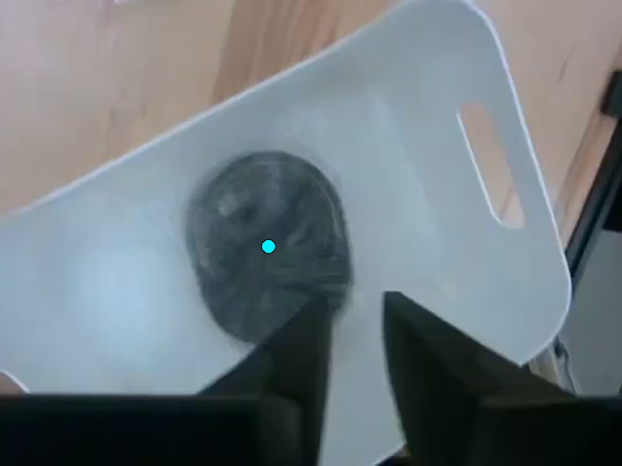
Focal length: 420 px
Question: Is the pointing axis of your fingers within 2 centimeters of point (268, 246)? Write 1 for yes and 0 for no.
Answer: 0

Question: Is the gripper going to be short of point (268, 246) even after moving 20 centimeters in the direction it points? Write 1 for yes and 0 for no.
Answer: 0

